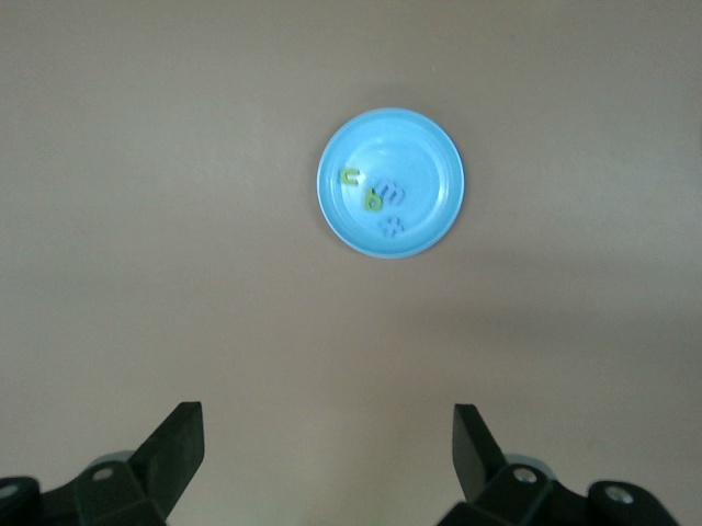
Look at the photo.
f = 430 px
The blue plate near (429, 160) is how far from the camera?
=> 586 mm
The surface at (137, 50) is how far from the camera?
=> 595 mm
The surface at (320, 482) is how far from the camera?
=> 682 mm
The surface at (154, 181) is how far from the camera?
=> 622 mm
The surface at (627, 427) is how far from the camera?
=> 638 mm
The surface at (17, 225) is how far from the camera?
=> 645 mm
